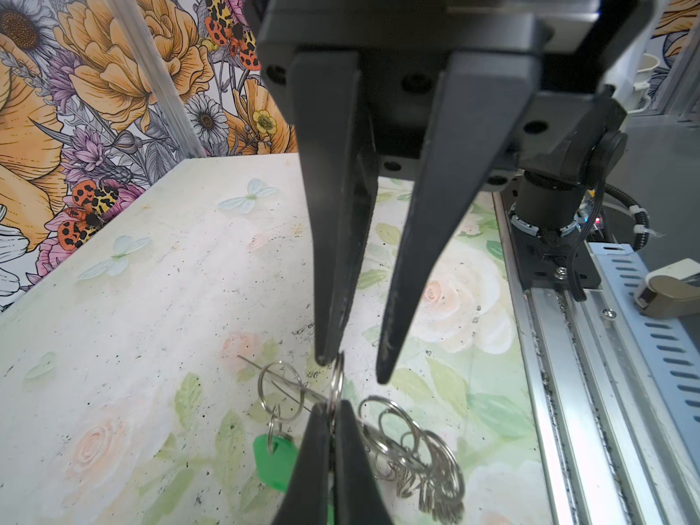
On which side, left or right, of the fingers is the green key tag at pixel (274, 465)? Easy: left.
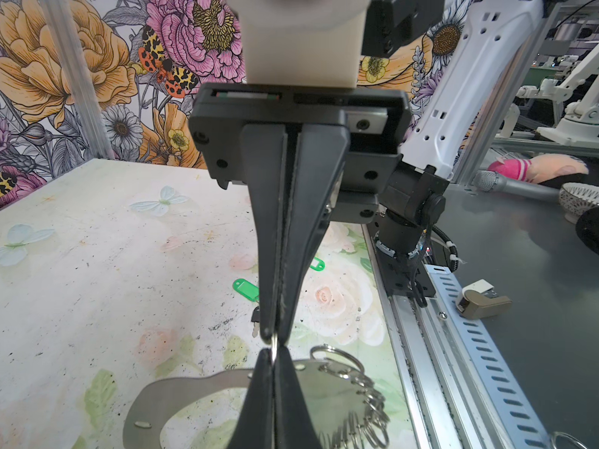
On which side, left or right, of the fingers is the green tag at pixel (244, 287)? Easy: left.
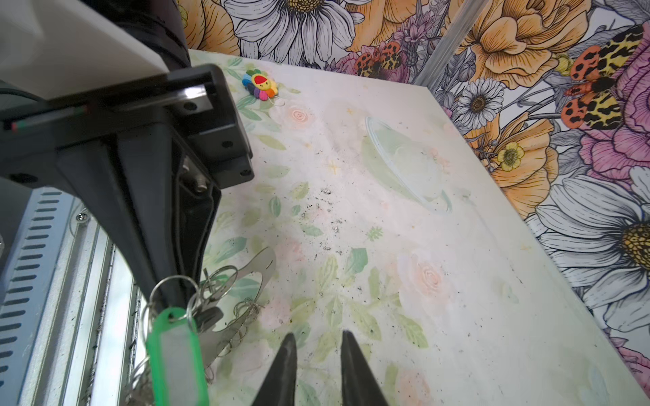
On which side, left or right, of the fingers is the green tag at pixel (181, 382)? Easy: left.
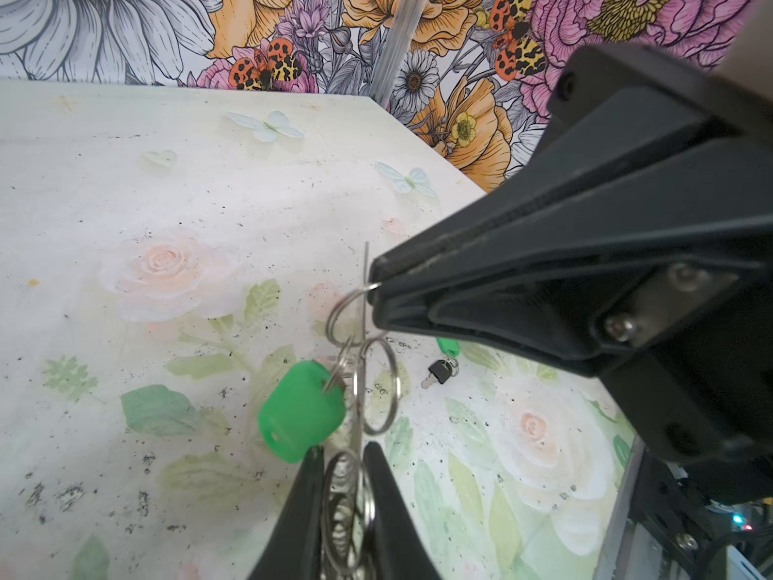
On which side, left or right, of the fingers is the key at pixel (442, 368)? Easy: right.
